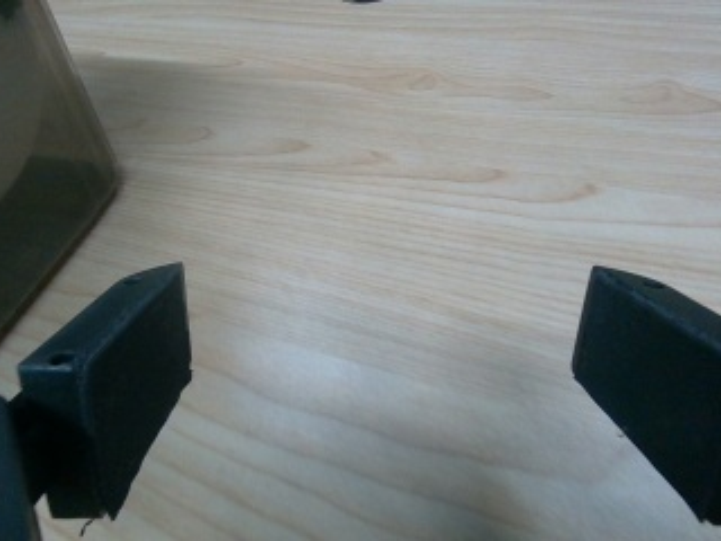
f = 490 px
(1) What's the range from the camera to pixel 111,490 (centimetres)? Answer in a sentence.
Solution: The depth of pixel 111,490 is 6.7 cm.
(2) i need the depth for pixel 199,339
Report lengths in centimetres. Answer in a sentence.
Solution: The camera sees pixel 199,339 at a depth of 15.7 cm.
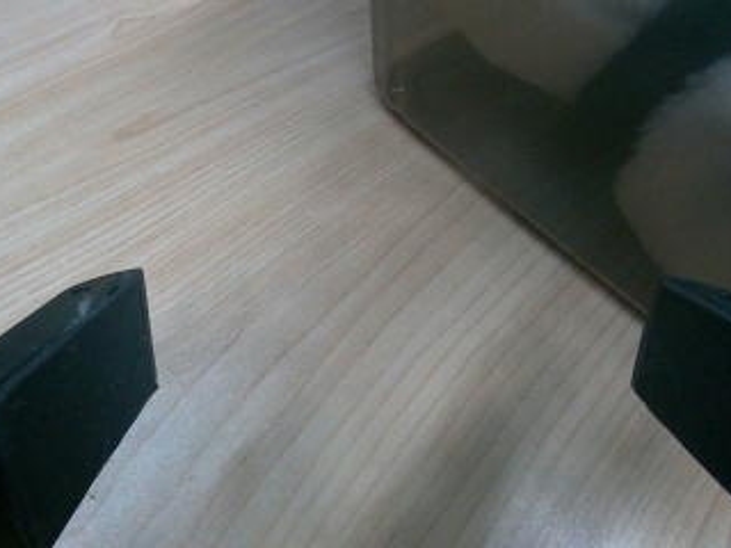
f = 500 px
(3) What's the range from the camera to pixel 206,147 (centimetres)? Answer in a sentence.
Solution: The depth of pixel 206,147 is 17.6 cm.
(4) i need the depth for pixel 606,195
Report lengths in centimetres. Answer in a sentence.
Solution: The camera sees pixel 606,195 at a depth of 13.1 cm.
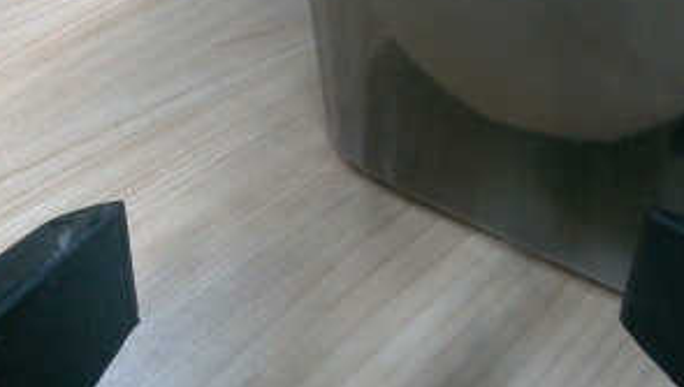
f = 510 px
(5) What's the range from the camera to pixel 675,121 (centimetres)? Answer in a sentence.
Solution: The depth of pixel 675,121 is 9.7 cm.
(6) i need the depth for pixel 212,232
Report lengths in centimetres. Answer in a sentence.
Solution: The camera sees pixel 212,232 at a depth of 15.1 cm.
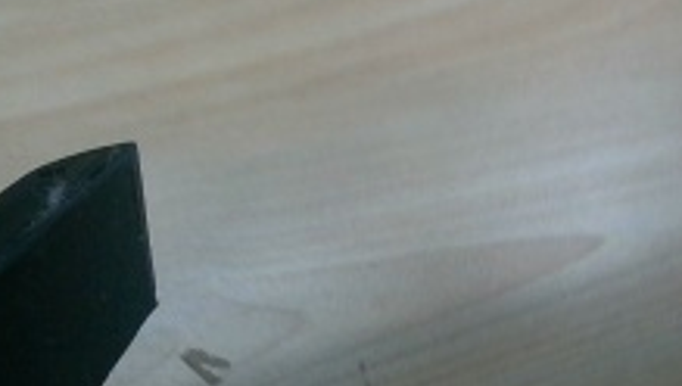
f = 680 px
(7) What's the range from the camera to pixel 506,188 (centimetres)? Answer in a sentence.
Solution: The depth of pixel 506,188 is 16.3 cm.
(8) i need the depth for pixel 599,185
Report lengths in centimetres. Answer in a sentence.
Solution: The camera sees pixel 599,185 at a depth of 16.4 cm.
